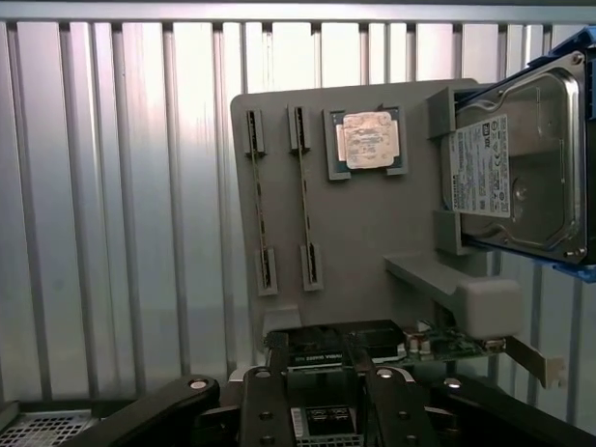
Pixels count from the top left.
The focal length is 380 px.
please estimate depth for the spot at pixel x=254, y=413
about 0.085 meters
Determine whether the silver processor chip at x=366, y=139 is positioned at a distance of less than 0.4 meters from the camera.
yes
depth from camera for the grey holder tray at x=376, y=234
about 0.320 meters
What's the length of the vector from the hard drive at x=520, y=177 to the grey holder tray at x=376, y=234?
about 0.126 meters
I need to know which is nearer the camera, the upright expansion card at x=376, y=343 or the hard drive at x=520, y=177.
the hard drive
